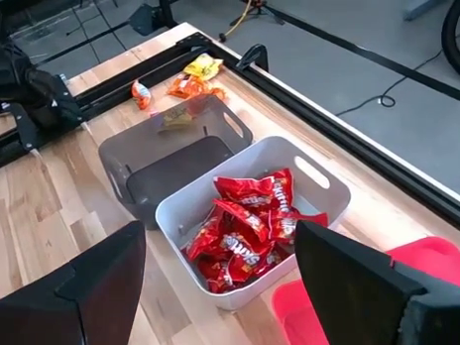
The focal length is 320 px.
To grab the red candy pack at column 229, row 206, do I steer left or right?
right

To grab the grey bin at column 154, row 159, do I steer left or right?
left

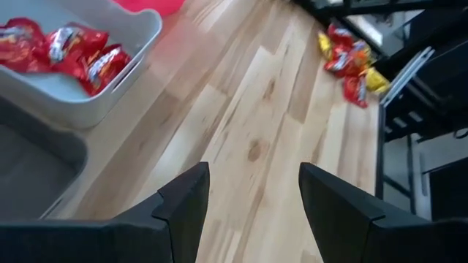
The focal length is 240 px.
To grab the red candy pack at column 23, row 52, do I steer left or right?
left

